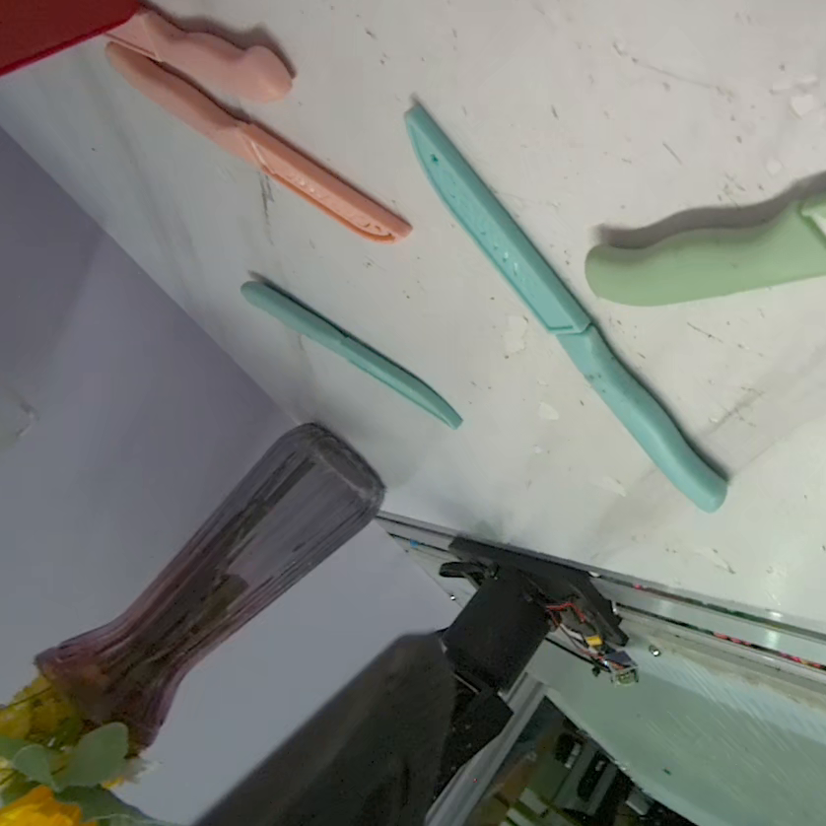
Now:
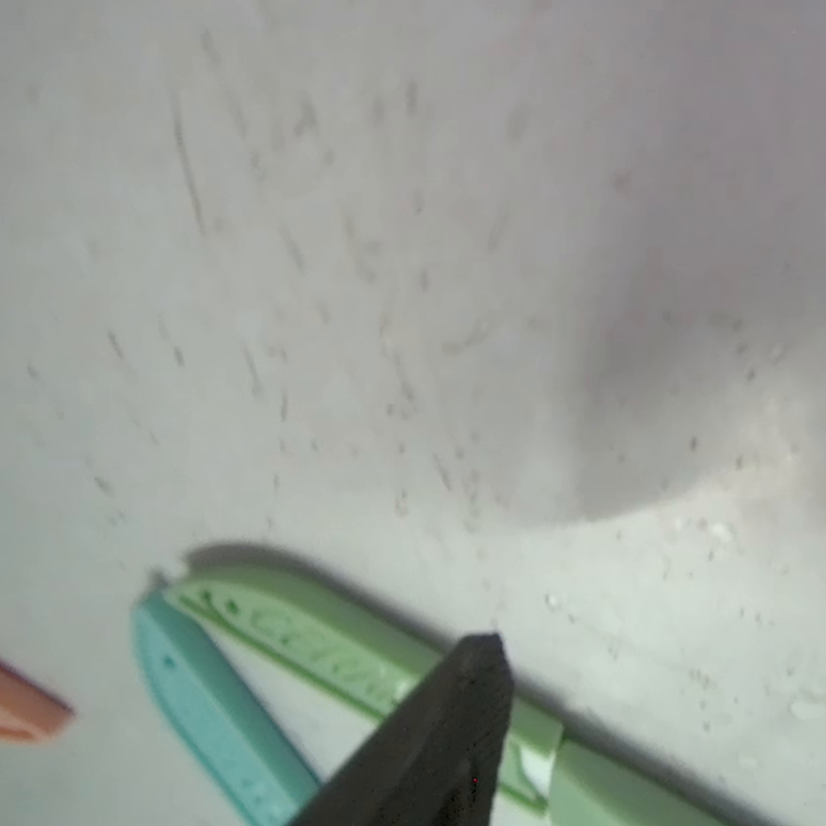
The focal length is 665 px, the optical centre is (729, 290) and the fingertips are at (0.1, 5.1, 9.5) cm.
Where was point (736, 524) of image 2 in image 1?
out of view
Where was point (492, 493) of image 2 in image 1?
out of view
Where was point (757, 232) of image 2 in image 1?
out of view
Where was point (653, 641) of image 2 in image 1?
[688, 63]
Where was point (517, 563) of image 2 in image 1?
[590, 17]
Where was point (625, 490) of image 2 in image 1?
out of view
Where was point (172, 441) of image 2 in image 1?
out of view
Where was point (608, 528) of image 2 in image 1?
out of view
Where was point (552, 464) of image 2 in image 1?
out of view
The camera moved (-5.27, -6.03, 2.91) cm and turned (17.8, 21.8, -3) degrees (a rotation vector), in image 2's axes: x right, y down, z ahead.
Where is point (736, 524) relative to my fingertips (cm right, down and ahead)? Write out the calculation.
In image 1: out of view, so can't triangulate
Depth by eye ≈ 10.4 cm
Right of the camera ≈ 0.1 cm
Down from the camera ≈ 3.4 cm
From the fingertips = (right, down, depth) - fingertips = (0.1, 3.4, 10.4) - (0.1, 5.1, 9.5) = (0.0, -1.7, 0.9) cm
Between the fingers? no
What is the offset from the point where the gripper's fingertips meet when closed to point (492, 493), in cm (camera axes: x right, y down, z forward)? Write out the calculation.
In image 1: out of view, so can't triangulate
Depth by eye ≈ 11.3 cm
Right of the camera ≈ -4.0 cm
Down from the camera ≈ 3.2 cm
From the fingertips = (right, down, depth) - fingertips = (-4.0, 3.2, 11.3) - (0.1, 5.1, 9.5) = (-4.1, -1.9, 1.8) cm
Between the fingers? no
